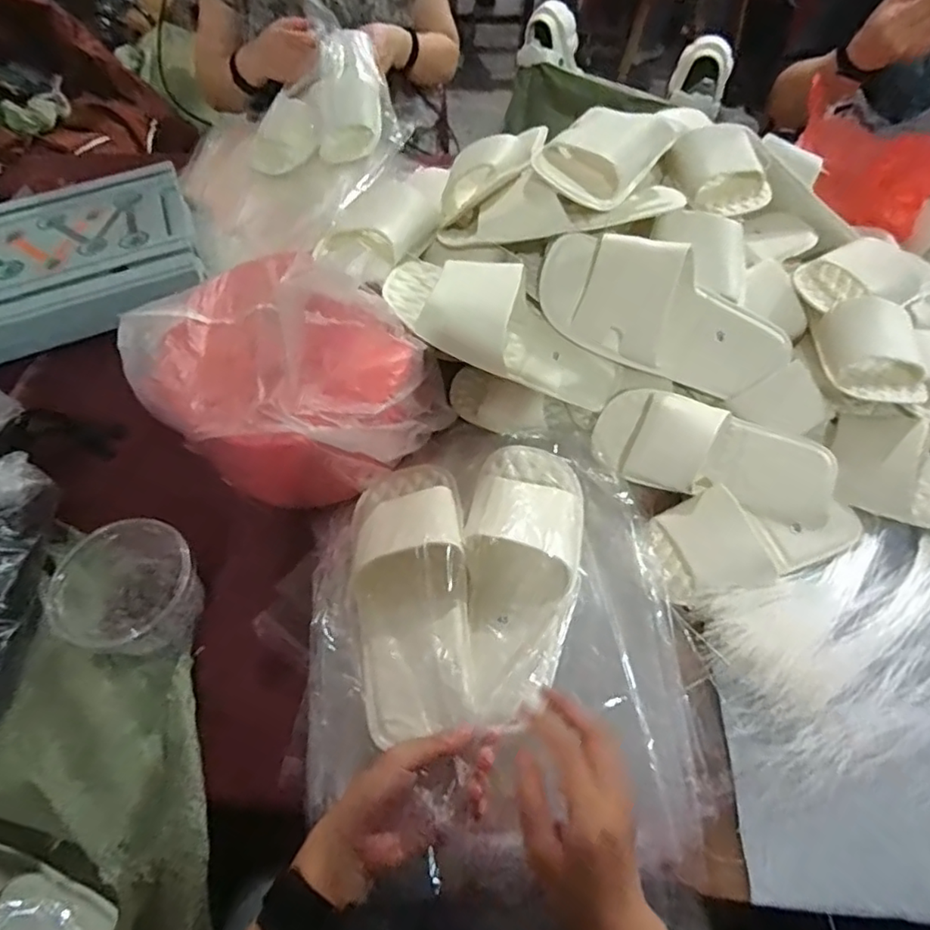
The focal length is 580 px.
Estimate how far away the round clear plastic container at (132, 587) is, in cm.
50.9
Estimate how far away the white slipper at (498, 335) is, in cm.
60.7
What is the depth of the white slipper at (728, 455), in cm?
58.3
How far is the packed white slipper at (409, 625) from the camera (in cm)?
51.7
